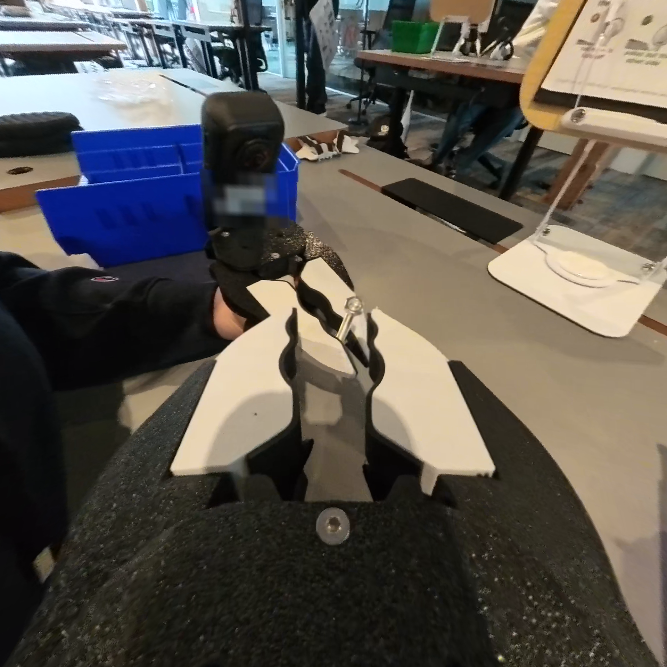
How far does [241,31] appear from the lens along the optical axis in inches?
122.13

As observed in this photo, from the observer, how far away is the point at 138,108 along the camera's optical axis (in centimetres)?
79.3

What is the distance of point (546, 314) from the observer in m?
0.336

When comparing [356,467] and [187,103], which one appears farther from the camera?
[187,103]

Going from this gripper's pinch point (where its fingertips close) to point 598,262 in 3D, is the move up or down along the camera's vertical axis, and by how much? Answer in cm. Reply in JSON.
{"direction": "up", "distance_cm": 8.9}

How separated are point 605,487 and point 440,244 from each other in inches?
13.29

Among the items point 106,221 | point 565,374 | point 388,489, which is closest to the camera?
point 388,489

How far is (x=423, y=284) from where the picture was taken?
0.366 m

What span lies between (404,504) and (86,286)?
309 mm

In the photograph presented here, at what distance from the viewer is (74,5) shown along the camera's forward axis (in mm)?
3994

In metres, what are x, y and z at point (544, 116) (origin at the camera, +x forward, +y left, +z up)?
(0.322, -0.243, 0.250)

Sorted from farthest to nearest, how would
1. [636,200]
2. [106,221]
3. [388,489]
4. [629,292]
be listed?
[636,200], [629,292], [106,221], [388,489]

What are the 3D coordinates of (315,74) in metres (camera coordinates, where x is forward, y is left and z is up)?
(2.847, 0.182, 2.638)

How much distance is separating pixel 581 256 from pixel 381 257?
0.933 ft

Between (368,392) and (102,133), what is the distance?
536mm

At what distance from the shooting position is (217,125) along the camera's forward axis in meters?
0.147

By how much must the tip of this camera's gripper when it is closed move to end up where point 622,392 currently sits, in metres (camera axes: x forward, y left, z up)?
(0.124, -0.275, -0.066)

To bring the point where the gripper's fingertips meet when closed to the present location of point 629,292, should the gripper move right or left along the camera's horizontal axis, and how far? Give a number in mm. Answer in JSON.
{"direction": "right", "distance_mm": 381}

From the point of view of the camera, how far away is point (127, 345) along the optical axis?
24.0 centimetres

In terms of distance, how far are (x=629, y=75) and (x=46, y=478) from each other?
0.569 m

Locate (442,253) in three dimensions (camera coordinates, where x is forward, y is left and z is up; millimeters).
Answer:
(415, -162, 119)

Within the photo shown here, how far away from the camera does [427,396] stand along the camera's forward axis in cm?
7.9

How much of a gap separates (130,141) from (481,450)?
597 millimetres

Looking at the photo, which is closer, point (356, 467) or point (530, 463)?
point (530, 463)

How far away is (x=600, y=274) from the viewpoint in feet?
1.219

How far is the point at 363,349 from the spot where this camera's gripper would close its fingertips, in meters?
0.049
